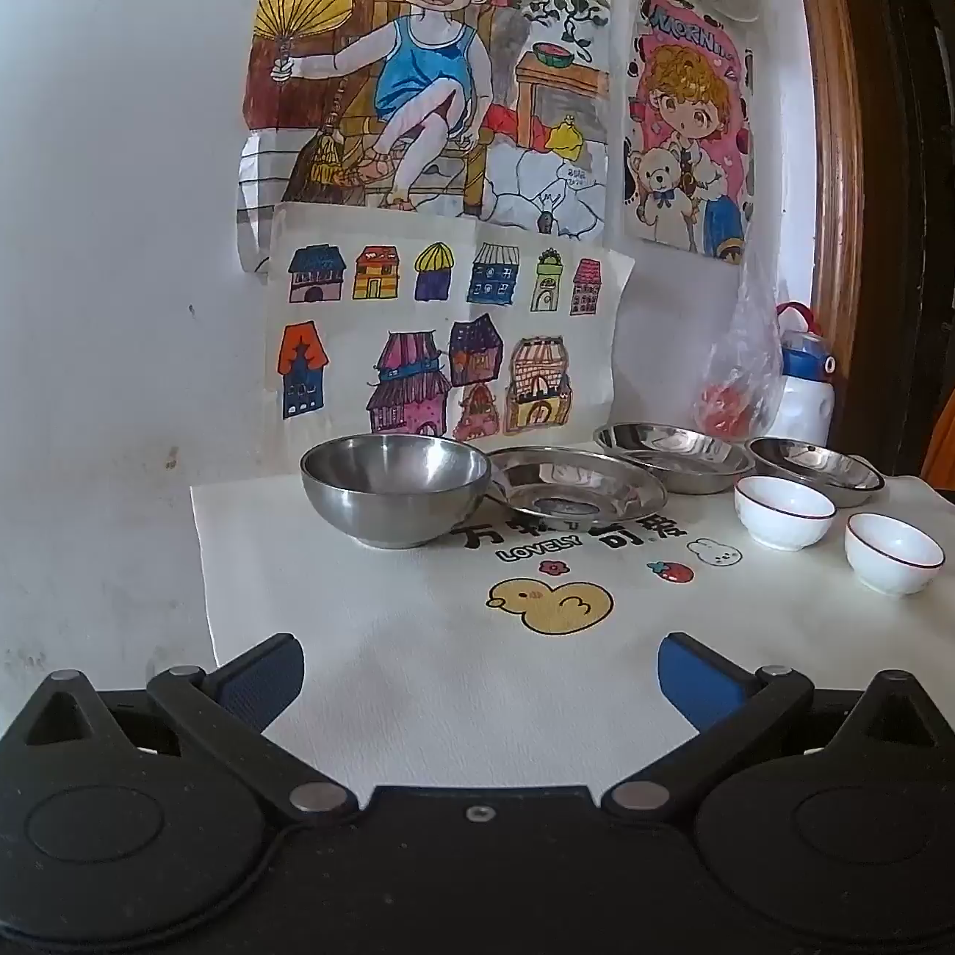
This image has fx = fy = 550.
Which side of centre would the red-rimmed bowl located at (787,515) appear on in a copy of this photo wrongly mirrored left-to-right twice, right or left?
Right.
Reading the photo left to right like a line of English text, do you come to the red-rimmed bowl located at (787,515) before or after the photo's centre?
After.
